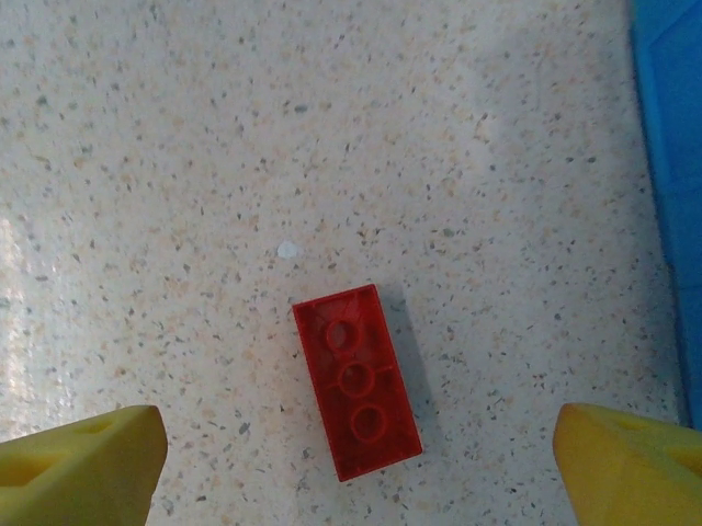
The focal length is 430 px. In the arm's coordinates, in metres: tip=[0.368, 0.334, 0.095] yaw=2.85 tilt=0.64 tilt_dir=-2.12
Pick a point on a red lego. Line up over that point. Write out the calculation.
Red lego: pixel (352, 362)
Where the gripper would land: (326, 392)
Error right in the picture ~ 0.009 m
Error up in the picture ~ 0.010 m
Picture right, in the arm's axes = (cos(yaw), sin(yaw)) = (cos(2.85), sin(2.85)) = (-0.958, 0.287)
Picture up, in the arm's axes = (-sin(yaw), cos(yaw)) = (-0.287, -0.958)
Move = error right * picture right + error up * picture up = 0.009 * (-0.958, 0.287) + 0.010 * (-0.287, -0.958) = (-0.011, -0.007) m
New position = tip + move = (0.368, 0.334) + (-0.011, -0.007) = (0.357, 0.327) m
Distance to move = sqrt((-0.011)**2 + (-0.007)**2) = 0.013 m
Lined up to begin with (within 0.02 m)? 0.013 < 0.02, so yes
